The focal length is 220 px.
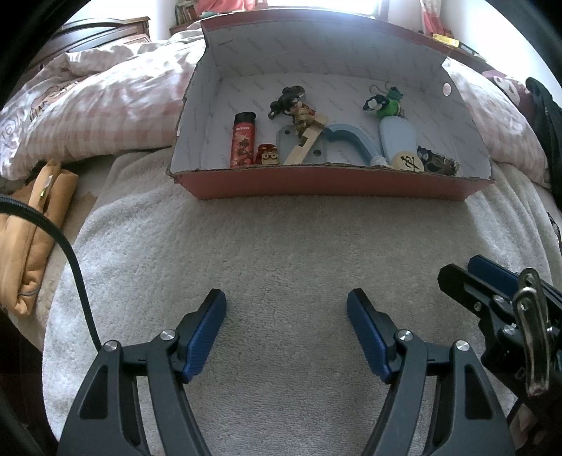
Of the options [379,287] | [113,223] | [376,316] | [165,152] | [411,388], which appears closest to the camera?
[411,388]

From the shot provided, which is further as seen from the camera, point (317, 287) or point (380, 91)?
point (380, 91)

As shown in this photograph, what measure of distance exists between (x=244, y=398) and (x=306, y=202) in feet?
0.471

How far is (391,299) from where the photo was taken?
12.2 centimetres

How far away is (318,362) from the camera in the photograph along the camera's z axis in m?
0.104

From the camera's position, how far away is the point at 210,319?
0.302ft

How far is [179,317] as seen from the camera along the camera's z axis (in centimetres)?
11.8

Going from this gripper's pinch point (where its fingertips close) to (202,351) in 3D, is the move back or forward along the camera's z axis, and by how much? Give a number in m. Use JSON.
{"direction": "back", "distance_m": 0.053}

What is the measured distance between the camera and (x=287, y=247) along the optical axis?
14.6 cm

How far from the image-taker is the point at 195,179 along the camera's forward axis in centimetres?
13.6

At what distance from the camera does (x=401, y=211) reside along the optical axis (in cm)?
16.2

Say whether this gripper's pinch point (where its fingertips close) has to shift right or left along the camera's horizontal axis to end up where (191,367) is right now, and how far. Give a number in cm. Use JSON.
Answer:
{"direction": "left", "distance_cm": 3.4}

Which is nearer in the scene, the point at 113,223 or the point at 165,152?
the point at 113,223

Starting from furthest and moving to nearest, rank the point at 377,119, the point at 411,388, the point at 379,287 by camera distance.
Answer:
the point at 377,119
the point at 379,287
the point at 411,388

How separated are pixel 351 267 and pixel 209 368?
4.29 inches

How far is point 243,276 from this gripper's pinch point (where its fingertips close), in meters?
0.028

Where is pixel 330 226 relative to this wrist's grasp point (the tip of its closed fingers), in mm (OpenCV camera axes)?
(33, -42, 25)

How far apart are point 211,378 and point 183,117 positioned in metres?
0.183

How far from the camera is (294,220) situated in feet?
0.520

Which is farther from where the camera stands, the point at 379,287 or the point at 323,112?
the point at 323,112

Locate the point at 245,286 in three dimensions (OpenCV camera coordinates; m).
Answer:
(-0.025, 0.032, 0.131)

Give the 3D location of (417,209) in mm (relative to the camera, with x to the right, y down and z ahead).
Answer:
(116, -23, 163)

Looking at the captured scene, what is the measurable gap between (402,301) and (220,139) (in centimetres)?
20.4

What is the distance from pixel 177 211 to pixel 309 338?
142 mm

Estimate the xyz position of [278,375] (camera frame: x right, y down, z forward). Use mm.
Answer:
(-4, 77, 100)

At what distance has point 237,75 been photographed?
0.202 m

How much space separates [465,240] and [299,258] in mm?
155
